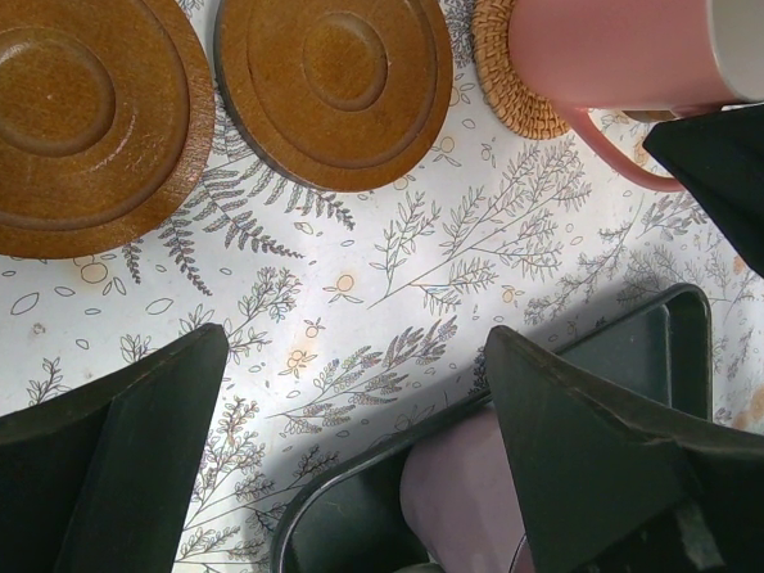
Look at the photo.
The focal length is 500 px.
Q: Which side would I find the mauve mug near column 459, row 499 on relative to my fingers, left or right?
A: right
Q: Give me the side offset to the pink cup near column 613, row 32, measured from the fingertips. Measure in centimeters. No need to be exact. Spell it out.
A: right by ten centimetres
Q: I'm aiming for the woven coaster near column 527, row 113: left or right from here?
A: right
